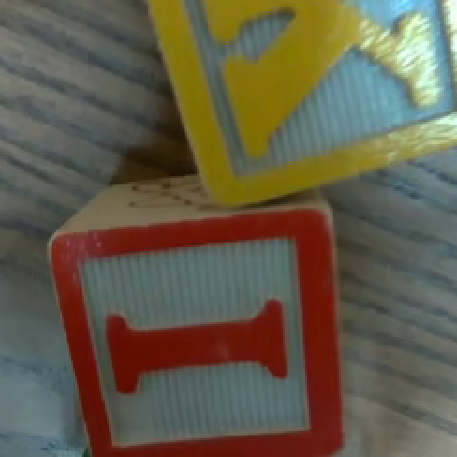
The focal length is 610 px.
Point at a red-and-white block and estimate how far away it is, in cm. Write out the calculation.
Pixel: (193, 281)
Edges: (66, 333), (335, 311)
Apparent size = √((335 − 66)² + (333 − 311)²) = 270 px
Real size ≈ 2.9 cm
Distance from the camera = focal length × real size ÷ apparent size = 610 × 2.9 ÷ 270 = 6.6 cm
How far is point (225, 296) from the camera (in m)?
0.064
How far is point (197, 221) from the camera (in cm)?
6.2
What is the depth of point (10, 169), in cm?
9.2
